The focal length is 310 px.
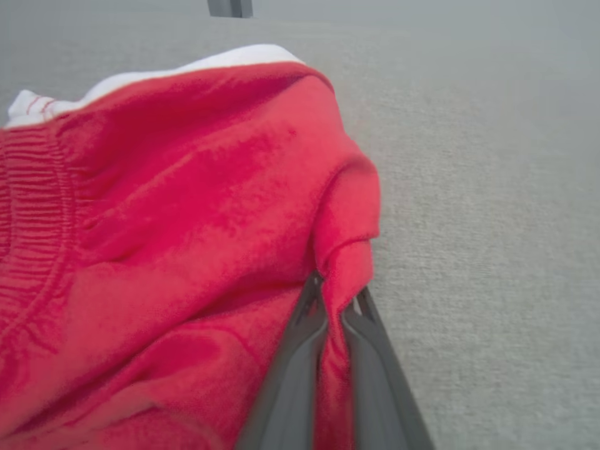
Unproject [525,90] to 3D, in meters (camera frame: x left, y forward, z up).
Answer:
(-0.177, 0.225, 0.106)

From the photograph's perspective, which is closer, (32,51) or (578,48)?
(32,51)

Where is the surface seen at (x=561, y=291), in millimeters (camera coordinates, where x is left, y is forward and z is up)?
(-115, 125, -29)

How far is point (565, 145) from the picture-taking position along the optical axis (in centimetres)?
18.5

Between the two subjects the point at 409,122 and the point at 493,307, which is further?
the point at 409,122

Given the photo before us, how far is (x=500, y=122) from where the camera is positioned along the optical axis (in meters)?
0.196

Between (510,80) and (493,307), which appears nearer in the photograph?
(493,307)

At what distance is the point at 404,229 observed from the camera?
0.463ft

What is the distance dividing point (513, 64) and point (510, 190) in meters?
0.170

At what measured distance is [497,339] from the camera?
11.3 cm

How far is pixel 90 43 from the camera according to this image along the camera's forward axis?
0.796ft

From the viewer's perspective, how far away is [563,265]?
13.1 cm

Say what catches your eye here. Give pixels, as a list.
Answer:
- garment [149,237]

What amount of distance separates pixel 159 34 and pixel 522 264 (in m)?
0.300

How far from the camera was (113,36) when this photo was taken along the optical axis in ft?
0.825

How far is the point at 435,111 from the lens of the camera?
0.653ft

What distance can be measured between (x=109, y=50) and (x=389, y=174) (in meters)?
0.224

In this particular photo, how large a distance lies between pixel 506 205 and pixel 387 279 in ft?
0.268
